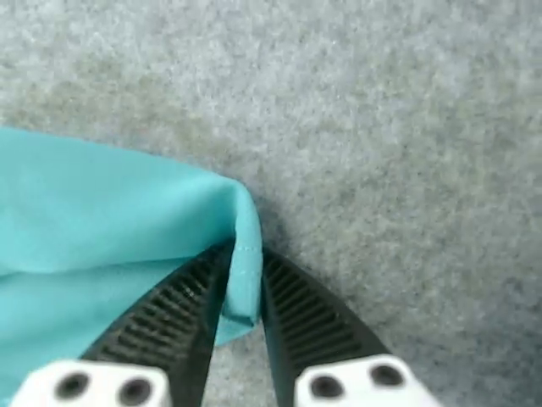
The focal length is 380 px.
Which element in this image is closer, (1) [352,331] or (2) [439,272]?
(1) [352,331]

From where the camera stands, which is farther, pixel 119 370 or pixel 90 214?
pixel 90 214

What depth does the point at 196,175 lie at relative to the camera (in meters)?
0.115

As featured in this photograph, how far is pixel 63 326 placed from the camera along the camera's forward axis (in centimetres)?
12.5

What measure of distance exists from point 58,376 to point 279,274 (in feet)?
0.194

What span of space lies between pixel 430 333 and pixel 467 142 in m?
0.056

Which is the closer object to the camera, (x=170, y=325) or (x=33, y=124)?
(x=170, y=325)

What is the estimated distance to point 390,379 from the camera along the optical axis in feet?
0.253

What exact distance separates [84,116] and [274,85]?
0.205 feet

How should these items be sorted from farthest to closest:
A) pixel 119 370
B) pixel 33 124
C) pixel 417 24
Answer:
pixel 33 124 → pixel 417 24 → pixel 119 370

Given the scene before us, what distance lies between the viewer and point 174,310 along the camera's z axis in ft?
0.314

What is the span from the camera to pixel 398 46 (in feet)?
0.349

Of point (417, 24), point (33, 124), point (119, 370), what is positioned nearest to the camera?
point (119, 370)

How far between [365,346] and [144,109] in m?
0.092

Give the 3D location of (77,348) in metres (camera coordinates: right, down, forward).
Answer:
(-0.061, 0.048, 0.126)

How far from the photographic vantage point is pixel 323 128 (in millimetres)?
112

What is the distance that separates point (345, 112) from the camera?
0.364ft

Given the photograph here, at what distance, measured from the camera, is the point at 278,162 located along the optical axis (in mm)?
116

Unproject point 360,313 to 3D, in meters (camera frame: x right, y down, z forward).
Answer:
(0.029, 0.035, 0.117)

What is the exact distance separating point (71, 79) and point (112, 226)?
49mm

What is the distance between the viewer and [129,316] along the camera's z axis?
3.67 inches

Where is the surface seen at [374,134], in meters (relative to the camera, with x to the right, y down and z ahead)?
(0.031, -0.019, 0.110)

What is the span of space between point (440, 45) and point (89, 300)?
12.9 centimetres
